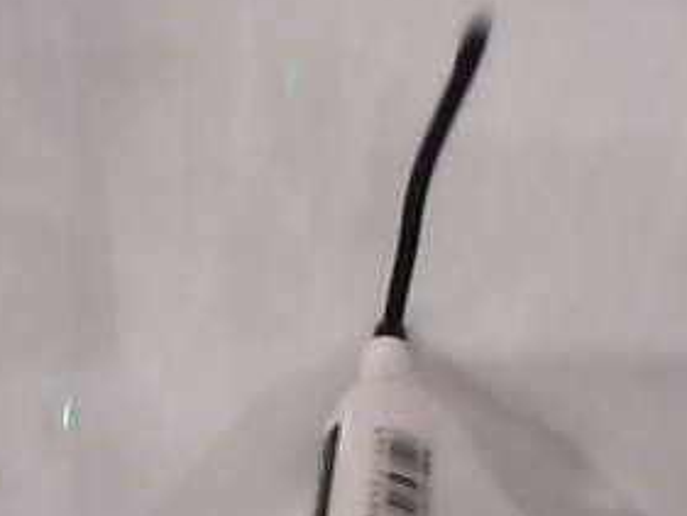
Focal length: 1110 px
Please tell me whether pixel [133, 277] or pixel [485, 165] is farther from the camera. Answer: Pixel [133, 277], it's more distant.
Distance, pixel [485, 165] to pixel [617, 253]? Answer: Just about 2 centimetres.
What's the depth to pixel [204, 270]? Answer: About 17 centimetres.
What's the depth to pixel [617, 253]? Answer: It's roughly 15 centimetres from the lens.
